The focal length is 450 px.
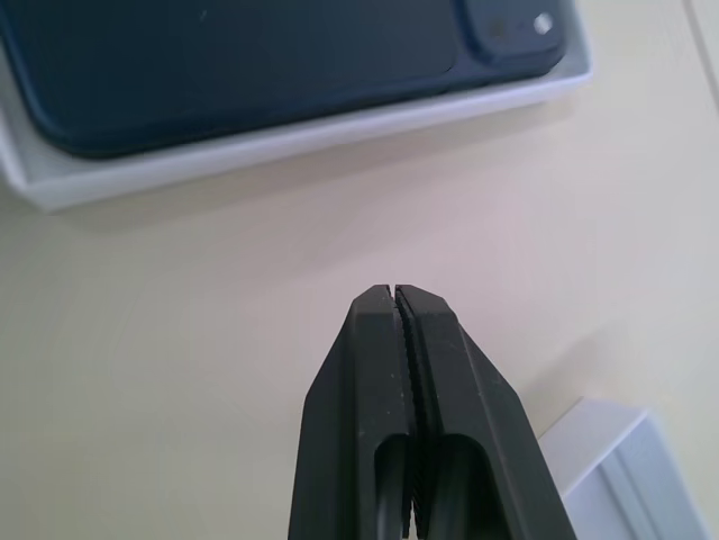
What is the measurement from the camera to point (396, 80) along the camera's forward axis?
0.131 m

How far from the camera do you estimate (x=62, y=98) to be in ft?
0.320

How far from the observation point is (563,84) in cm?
17.2

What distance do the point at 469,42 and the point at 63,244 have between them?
5.25 inches

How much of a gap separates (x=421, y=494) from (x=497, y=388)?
0.019m

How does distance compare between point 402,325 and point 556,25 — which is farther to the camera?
point 556,25

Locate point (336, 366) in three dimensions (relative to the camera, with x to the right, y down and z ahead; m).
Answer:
(-0.003, 0.015, 0.071)

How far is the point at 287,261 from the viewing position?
132mm

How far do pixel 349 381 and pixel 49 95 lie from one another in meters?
0.092

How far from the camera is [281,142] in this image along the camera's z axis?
0.125 m

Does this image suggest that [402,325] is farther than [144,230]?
No

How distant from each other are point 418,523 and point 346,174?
0.102 meters

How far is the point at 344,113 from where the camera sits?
0.429ft

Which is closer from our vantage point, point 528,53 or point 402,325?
point 402,325

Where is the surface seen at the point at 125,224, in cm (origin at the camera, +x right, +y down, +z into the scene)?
(-6.0, -1.2, 11.6)

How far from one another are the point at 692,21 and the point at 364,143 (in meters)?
0.217

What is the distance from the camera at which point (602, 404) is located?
0.566ft

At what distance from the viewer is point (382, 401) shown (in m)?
0.061

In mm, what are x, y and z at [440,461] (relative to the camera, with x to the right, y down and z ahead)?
(12, 26, 59)

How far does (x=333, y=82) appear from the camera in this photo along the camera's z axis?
4.82 inches
